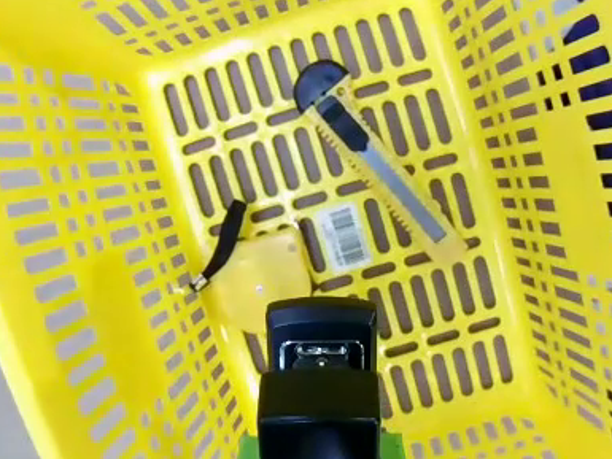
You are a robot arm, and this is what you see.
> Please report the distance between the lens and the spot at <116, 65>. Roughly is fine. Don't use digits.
three hundred fifteen millimetres
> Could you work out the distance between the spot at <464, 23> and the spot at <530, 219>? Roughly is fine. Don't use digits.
one hundred fourteen millimetres
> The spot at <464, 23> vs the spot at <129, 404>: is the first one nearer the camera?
no
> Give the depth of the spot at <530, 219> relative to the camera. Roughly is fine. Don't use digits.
three hundred one millimetres
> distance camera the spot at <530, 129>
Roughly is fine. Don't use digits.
two hundred seventy millimetres
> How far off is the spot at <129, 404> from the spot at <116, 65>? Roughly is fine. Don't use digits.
one hundred ninety-one millimetres
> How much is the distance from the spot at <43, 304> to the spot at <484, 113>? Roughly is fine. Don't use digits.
two hundred forty-eight millimetres
